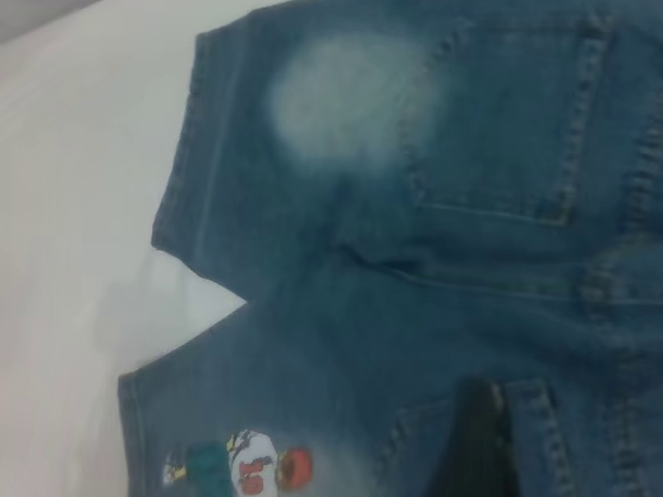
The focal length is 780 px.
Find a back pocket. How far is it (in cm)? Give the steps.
Pixel: (501, 153)
Edge pixels: (480, 212), (519, 20)
Span in pixels = √((519 - 480)² + (212 - 20)²) = 196 px
Physical span ≈ 12.0 cm
Distance from the camera = focal length · physical span / span in pixels = 780 · 12.0 / 196 = 47.8 cm
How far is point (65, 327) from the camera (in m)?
0.705
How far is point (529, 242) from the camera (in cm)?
42.7
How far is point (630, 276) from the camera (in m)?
0.383
